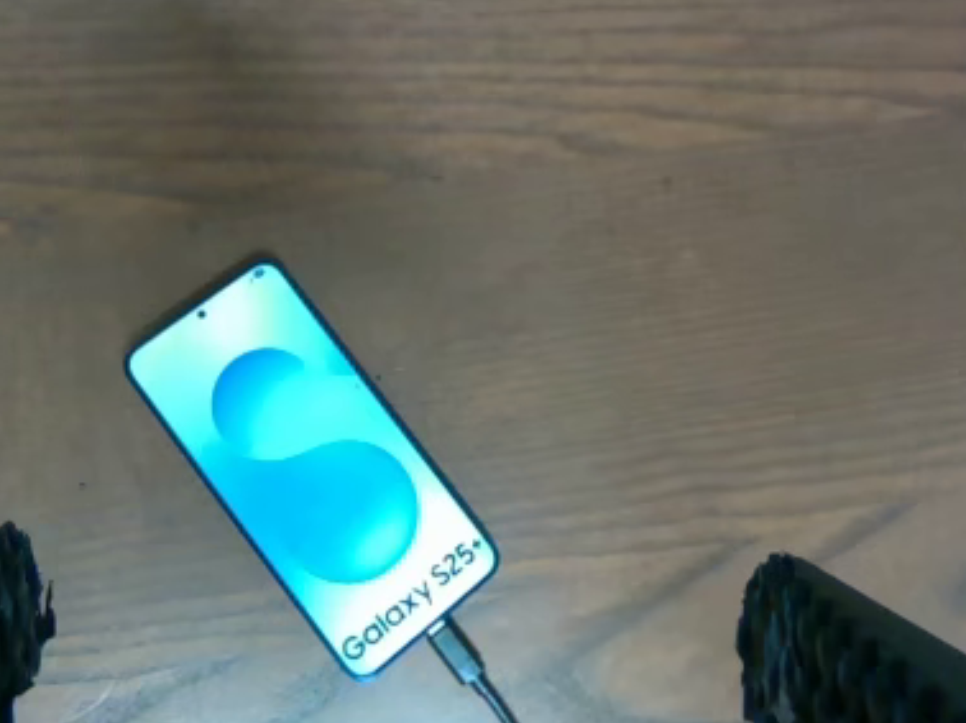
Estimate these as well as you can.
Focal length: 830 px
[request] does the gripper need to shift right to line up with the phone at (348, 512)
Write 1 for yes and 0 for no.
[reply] 0
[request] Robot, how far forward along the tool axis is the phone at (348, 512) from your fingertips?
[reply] About 0.183 meters.
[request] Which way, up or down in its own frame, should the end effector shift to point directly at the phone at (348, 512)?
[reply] Down.
